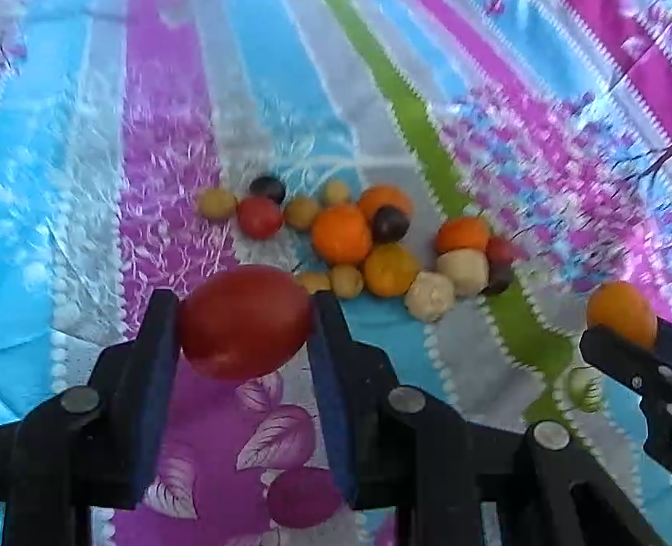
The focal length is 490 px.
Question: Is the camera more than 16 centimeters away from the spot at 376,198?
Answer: Yes

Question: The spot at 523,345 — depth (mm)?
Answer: 336 millimeters

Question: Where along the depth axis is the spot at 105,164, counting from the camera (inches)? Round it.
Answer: 12 inches

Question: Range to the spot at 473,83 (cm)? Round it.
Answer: 54 centimeters

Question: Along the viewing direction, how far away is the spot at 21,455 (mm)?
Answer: 56 millimeters

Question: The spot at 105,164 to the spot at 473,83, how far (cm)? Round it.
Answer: 44 centimeters

